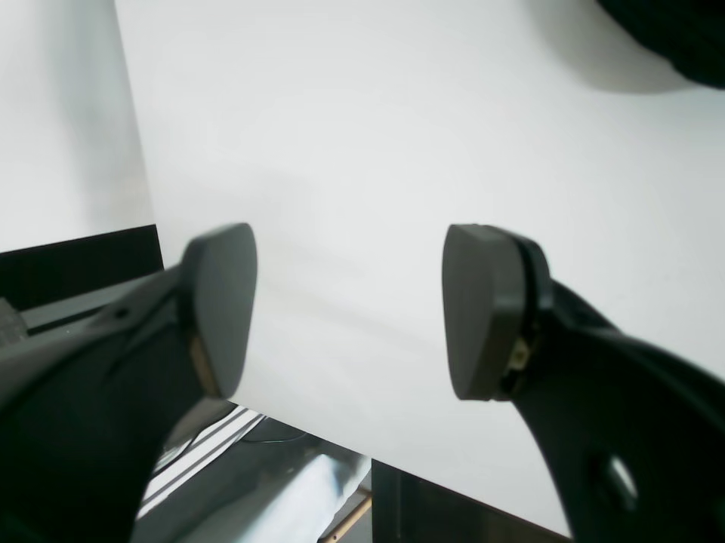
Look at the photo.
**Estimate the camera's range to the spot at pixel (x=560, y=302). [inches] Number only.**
3.2

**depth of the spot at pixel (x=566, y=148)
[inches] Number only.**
7.4

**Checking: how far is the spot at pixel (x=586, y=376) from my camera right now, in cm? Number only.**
7.1

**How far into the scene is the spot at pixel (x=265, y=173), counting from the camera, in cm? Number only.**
29.7

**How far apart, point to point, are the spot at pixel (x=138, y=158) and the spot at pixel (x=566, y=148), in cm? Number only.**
53.3

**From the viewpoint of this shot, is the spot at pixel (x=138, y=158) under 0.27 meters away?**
No.

